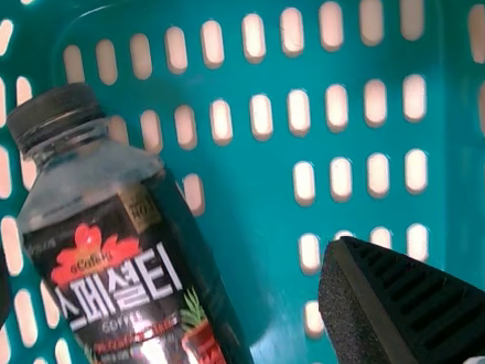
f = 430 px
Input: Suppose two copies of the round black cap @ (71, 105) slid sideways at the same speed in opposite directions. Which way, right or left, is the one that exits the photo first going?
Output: left
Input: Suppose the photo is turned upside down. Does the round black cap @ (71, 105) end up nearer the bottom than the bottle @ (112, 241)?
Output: yes
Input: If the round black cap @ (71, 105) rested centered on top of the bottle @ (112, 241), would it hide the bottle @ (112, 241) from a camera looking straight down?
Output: no
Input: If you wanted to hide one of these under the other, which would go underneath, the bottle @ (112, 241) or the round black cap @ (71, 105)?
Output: the round black cap
